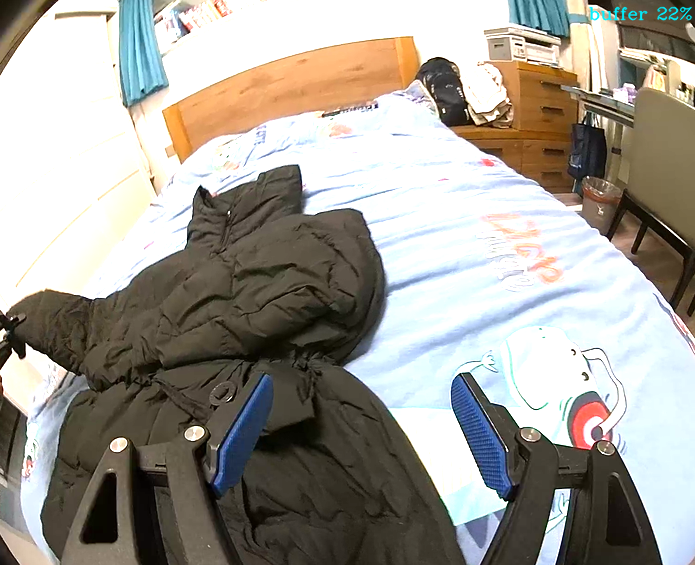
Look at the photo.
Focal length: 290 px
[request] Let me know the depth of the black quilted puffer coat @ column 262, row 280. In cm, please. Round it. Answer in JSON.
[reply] {"answer_cm": 31}
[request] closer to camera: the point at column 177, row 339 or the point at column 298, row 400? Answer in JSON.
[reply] {"answer": "point at column 298, row 400"}
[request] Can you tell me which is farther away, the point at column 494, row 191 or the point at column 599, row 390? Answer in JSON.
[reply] {"answer": "point at column 494, row 191"}
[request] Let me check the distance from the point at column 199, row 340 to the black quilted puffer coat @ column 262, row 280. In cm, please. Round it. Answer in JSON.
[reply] {"answer_cm": 10}
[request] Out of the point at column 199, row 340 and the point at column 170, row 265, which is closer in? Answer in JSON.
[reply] {"answer": "point at column 199, row 340"}
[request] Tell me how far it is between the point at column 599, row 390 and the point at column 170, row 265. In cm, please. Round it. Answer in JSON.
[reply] {"answer_cm": 70}
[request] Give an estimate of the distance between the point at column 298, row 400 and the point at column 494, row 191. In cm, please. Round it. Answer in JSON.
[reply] {"answer_cm": 58}
